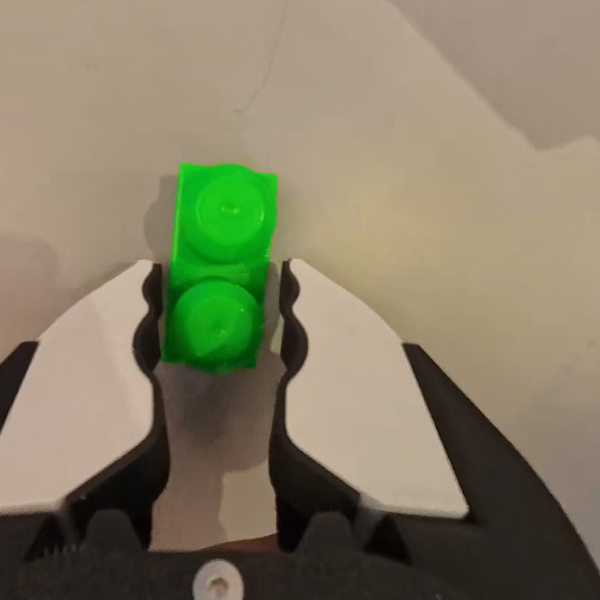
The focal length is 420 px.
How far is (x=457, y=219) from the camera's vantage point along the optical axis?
172mm

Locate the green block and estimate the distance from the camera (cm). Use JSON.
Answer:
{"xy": [219, 267], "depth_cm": 12.2}

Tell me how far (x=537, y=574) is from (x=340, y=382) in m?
0.038

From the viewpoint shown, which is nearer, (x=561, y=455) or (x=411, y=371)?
(x=411, y=371)

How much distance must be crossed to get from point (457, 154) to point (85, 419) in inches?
6.14

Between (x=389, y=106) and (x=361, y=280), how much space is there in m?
0.063

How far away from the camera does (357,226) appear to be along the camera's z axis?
162mm

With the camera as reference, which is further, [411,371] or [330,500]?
[411,371]

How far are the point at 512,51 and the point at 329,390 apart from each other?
0.506 feet

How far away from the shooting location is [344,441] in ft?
0.243

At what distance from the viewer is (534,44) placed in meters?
0.171

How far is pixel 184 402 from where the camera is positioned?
152mm

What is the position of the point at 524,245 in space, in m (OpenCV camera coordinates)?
(0.082, -0.020, 0.179)

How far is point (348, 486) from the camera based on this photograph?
2.63 inches

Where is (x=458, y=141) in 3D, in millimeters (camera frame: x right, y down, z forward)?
(56, -58, 168)

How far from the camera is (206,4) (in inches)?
5.51

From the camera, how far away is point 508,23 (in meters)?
0.168
